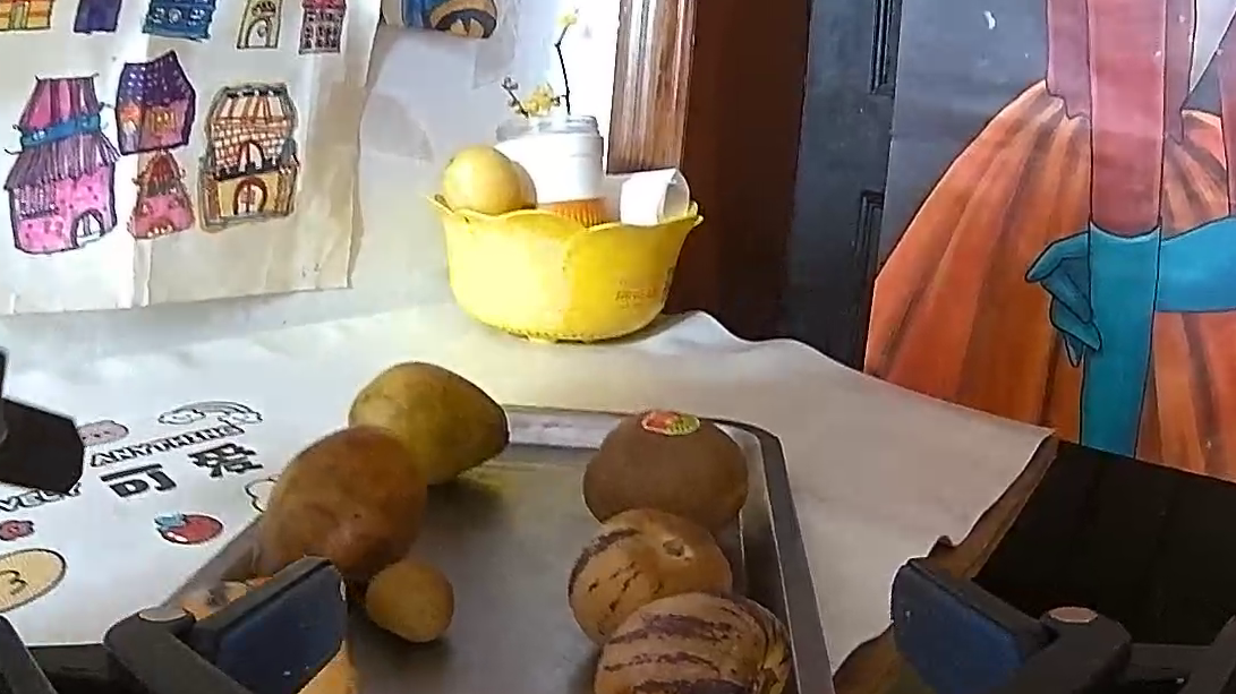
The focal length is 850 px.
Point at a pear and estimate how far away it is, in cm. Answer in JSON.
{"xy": [433, 419], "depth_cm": 35.2}
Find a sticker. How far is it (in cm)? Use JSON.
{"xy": [670, 425], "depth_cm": 32.0}
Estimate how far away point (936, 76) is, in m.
0.764
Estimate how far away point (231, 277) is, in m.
0.550
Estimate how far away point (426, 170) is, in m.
0.674
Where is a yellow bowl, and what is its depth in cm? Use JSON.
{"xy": [570, 272], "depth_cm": 57.6}
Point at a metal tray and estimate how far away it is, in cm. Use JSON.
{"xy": [496, 667], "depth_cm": 24.7}
